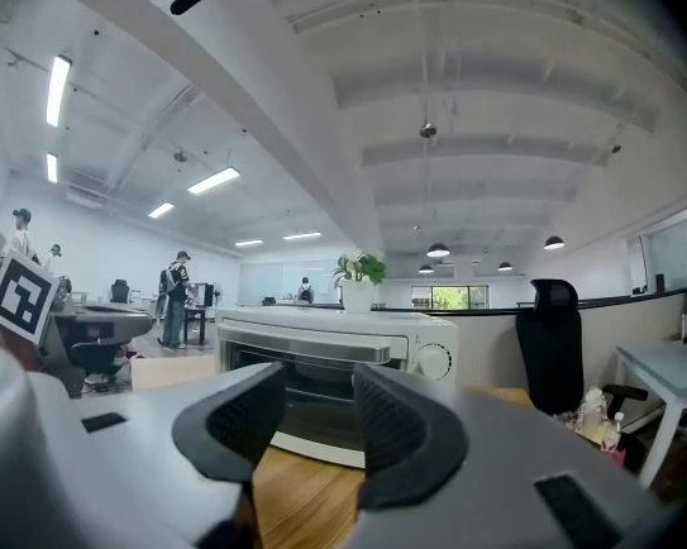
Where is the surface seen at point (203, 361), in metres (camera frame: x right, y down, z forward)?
(-0.595, 0.378, 0.653)

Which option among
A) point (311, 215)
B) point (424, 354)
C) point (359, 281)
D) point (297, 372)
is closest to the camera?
point (424, 354)

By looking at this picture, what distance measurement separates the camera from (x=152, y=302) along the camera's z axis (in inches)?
138.30

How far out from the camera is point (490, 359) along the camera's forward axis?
81.0 centimetres

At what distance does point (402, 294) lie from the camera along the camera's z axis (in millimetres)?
5880

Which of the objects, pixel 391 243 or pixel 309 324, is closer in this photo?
pixel 309 324

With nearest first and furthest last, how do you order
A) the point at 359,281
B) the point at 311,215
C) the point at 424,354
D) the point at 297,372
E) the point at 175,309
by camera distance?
the point at 424,354 < the point at 297,372 < the point at 359,281 < the point at 175,309 < the point at 311,215

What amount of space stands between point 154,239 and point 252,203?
10.404ft

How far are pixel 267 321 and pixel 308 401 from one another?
153 millimetres

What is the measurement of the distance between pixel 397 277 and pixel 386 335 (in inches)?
233.35

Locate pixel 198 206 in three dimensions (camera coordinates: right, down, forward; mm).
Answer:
(-4090, -1954, 4367)

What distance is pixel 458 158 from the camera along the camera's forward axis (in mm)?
2969

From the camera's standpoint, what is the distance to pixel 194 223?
5141mm

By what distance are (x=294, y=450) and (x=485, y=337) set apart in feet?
3.20

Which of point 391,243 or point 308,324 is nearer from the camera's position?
point 308,324

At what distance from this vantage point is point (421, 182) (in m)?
3.80

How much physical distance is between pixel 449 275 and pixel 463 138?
4105 mm

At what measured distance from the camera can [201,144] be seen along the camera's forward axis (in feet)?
7.84

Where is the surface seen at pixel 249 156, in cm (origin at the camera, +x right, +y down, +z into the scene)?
(-167.2, -219.1, 292.5)

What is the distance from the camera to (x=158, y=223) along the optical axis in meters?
4.13

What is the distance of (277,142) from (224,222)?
5608mm

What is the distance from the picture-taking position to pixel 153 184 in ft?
9.91

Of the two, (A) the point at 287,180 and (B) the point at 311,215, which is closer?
(A) the point at 287,180
